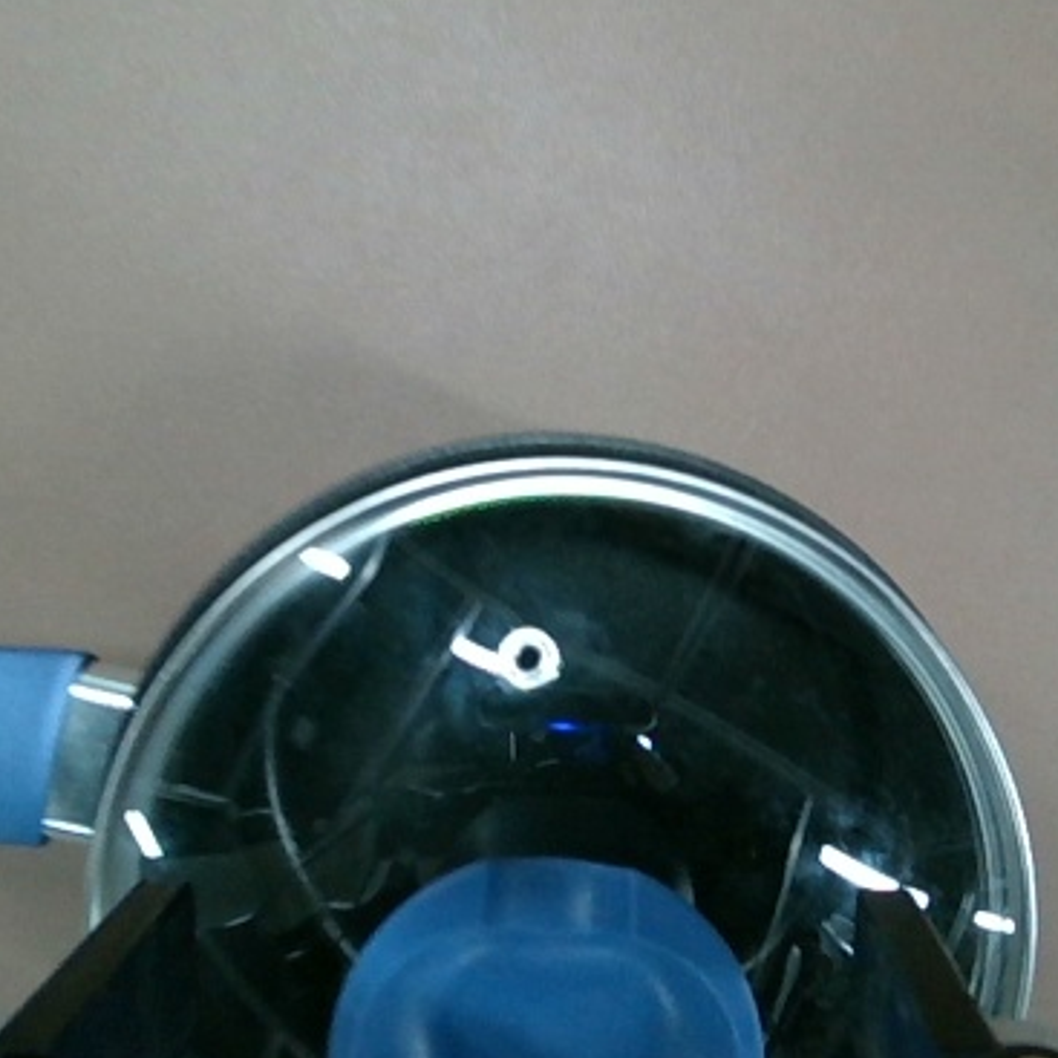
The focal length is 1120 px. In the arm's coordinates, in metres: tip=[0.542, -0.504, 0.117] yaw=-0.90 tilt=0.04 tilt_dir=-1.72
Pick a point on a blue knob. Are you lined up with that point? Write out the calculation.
Blue knob: at (549, 1036)
Going straight down, the gripper lands at: (529, 907)
Offset right in the image ≈ 0.003 m
Offset up in the image ≈ -0.006 m
Image right, in the arm's axes = (cos(yaw), sin(yaw)) = (cos(-0.90), sin(-0.90)) = (0.622, -0.783)
Image up, in the arm's axes = (-sin(yaw), cos(yaw)) = (0.783, 0.622)
Move = offset right * image right + offset up * image up = 0.003 * (0.622, -0.783) + (-0.006) * (0.783, 0.622) = (-0.003, -0.006) m
New position = tip + move = (0.542, -0.504) + (-0.003, -0.006) = (0.539, -0.510) m
Length of the move = sqrt((-0.003)^2 + (-0.006)^2) = 0.007 m
Lined up (within 0.02 m)? 0.007 < 0.02, so yes
